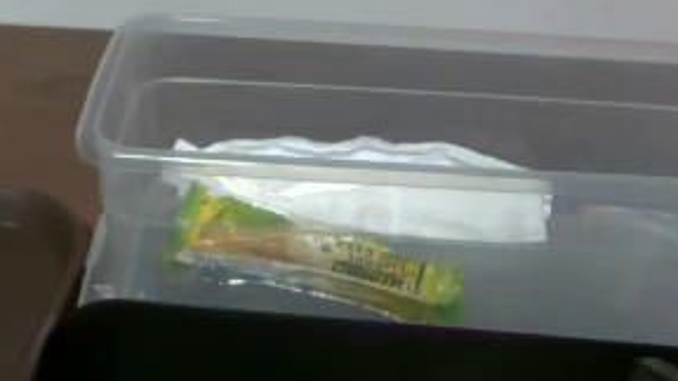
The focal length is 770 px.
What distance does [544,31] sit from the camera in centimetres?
64.5

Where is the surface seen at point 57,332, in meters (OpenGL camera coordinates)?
(-0.103, -0.052, -0.271)

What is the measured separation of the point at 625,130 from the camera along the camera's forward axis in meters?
0.423

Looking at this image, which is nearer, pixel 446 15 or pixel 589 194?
pixel 589 194

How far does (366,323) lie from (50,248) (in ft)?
0.548

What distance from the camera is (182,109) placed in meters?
0.385

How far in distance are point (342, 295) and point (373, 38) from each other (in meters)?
0.128

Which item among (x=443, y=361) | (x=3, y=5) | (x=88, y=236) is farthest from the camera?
(x=3, y=5)

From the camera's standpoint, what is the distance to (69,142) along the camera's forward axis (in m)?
0.452

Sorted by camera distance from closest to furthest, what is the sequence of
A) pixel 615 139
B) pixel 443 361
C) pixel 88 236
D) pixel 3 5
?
pixel 443 361, pixel 88 236, pixel 615 139, pixel 3 5

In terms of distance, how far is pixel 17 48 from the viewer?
21.69 inches

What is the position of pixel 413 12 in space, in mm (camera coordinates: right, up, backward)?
(58, 143, -622)

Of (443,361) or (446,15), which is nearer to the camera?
(443,361)

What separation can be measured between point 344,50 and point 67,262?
0.171m

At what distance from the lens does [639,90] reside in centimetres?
41.3

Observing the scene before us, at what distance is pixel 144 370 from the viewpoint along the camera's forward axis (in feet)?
0.979

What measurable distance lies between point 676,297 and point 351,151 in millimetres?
159

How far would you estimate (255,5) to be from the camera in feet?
1.980

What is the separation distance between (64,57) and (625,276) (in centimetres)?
40.5

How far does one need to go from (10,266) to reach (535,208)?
0.782 feet

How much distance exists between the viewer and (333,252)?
353 millimetres

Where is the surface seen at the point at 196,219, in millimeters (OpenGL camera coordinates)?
(-68, -14, -356)

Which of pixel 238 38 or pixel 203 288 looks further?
pixel 238 38
